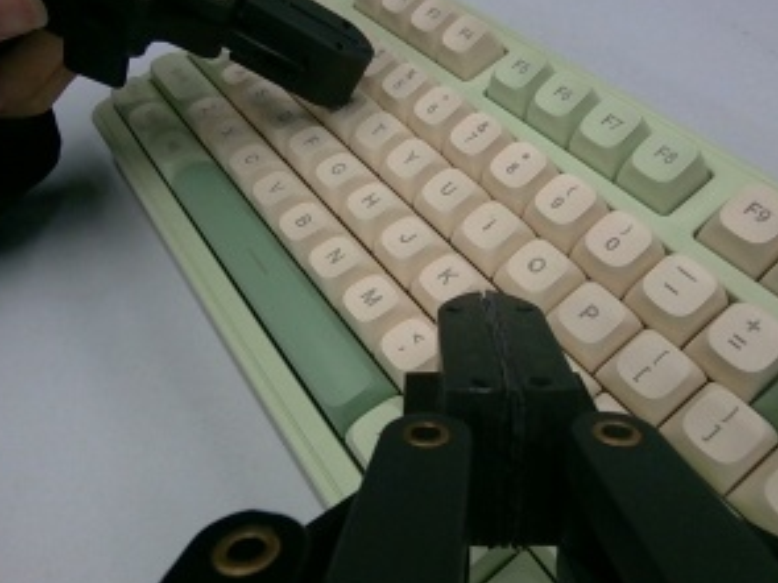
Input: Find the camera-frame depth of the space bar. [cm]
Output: 15 centimetres
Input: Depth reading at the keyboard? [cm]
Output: 13 centimetres
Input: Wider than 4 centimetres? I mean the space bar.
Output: no
